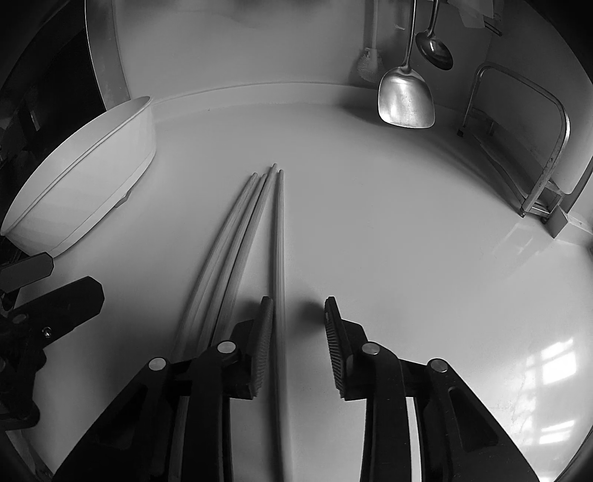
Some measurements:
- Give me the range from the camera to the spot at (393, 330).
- It's 12 cm away.
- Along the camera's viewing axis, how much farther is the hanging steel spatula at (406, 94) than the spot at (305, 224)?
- That's about 7 cm.
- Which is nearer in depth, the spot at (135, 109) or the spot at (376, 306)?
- Pretty sure it's the spot at (376, 306).
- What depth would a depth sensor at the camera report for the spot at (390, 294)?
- Roughly 14 cm from the viewpoint.
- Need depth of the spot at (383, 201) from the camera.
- Estimated at 19 cm.
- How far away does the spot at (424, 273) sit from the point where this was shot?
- The camera is 14 cm from the spot at (424, 273).
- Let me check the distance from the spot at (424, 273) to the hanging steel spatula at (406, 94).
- Best guess: 26 cm.
